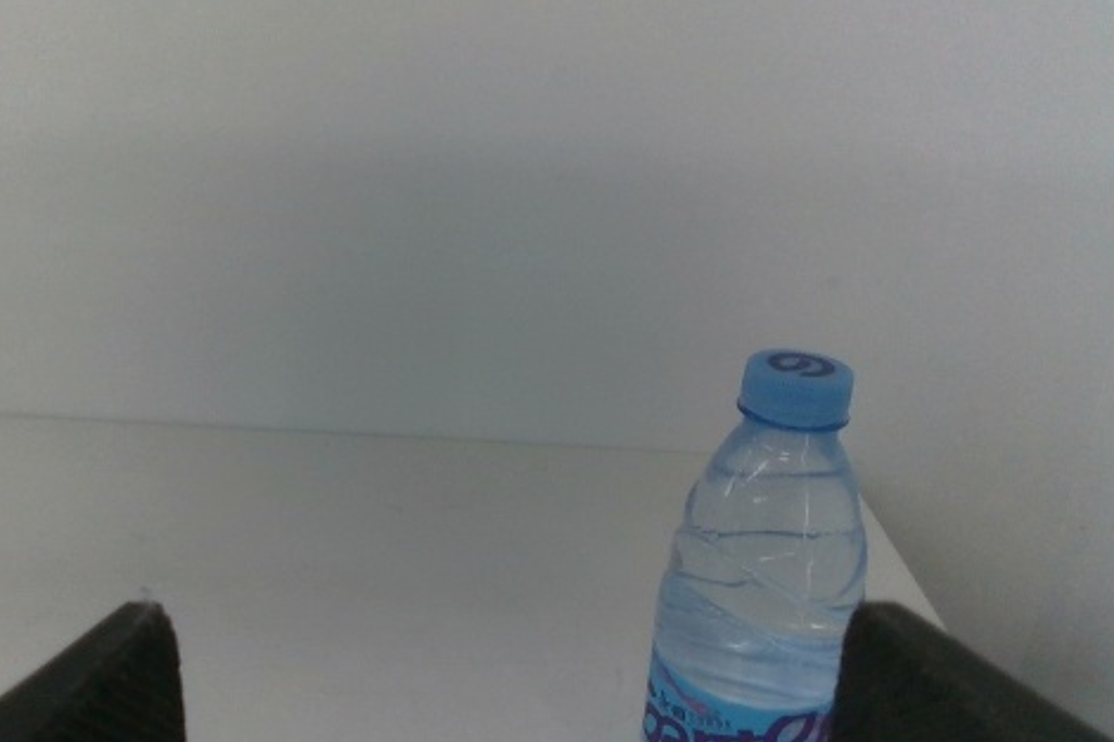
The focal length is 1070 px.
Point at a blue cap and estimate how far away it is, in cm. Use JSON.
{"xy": [797, 385], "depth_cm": 31.1}
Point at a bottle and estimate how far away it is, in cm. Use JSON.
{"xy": [762, 591], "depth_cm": 32.7}
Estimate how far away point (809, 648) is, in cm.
33.0
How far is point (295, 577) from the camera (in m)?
0.50
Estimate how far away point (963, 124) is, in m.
0.57
